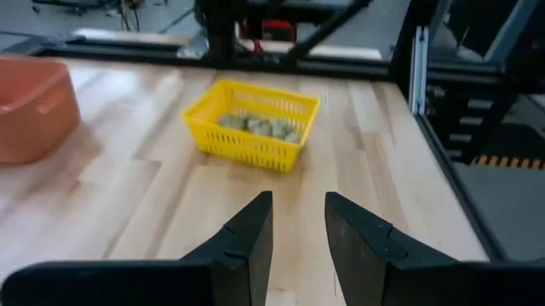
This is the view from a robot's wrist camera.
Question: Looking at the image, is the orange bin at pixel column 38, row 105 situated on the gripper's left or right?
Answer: Left

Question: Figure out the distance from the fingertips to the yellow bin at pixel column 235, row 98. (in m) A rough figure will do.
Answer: 0.33 m

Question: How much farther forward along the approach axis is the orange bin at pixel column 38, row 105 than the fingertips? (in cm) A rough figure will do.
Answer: 22 cm

